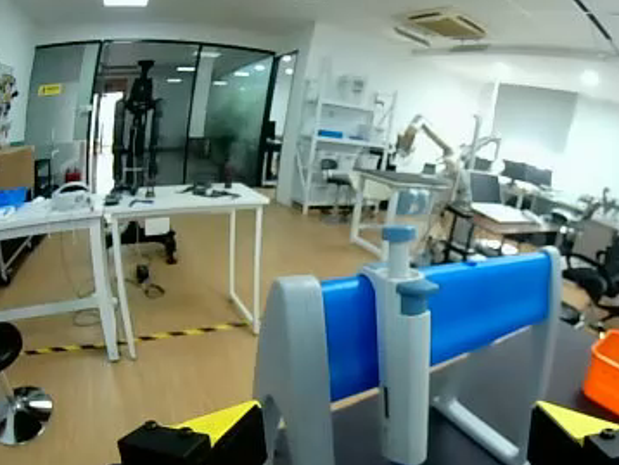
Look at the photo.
I need the depth offset of pixel (230, 315) relative to pixel (519, 298), please.
187 cm
Please report the distance between the lens and pixel (512, 263).
27 cm
Report the depth value at pixel (351, 244).
361 cm
